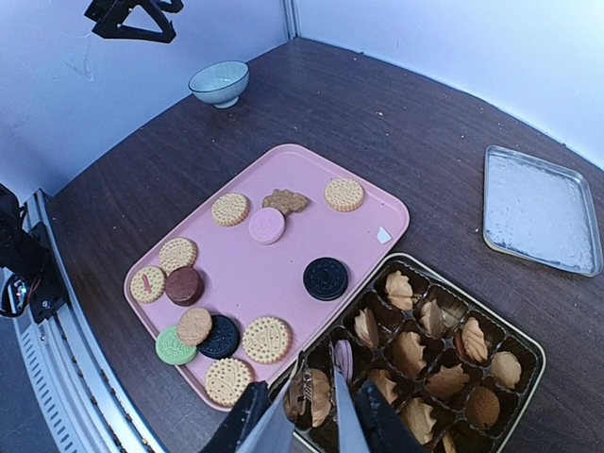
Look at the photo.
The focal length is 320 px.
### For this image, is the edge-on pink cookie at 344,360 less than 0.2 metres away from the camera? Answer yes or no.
No.

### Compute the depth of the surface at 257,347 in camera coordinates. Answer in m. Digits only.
0.289

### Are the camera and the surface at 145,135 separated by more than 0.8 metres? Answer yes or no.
No.

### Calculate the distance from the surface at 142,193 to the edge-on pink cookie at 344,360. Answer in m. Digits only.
0.381

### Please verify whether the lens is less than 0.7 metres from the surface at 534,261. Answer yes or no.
Yes.

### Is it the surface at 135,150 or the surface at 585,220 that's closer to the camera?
surface at 585,220

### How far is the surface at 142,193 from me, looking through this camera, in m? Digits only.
0.446

